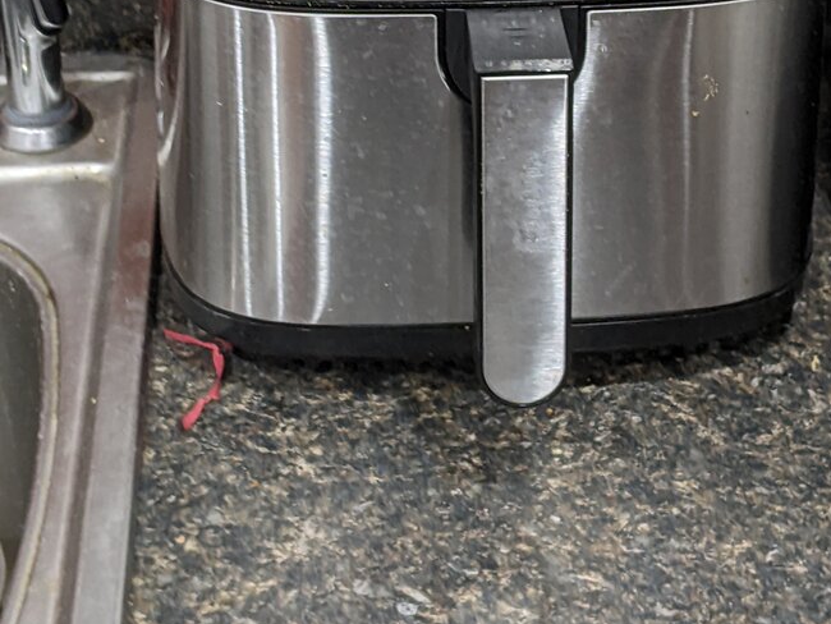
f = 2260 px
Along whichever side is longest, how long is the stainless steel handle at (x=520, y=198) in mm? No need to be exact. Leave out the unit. 144
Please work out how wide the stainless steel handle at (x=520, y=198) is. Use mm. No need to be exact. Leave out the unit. 33
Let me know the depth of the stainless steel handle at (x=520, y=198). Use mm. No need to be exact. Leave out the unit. 831
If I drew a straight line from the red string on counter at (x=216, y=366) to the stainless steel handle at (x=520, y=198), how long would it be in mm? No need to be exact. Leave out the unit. 190
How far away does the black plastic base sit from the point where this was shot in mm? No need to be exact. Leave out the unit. 923
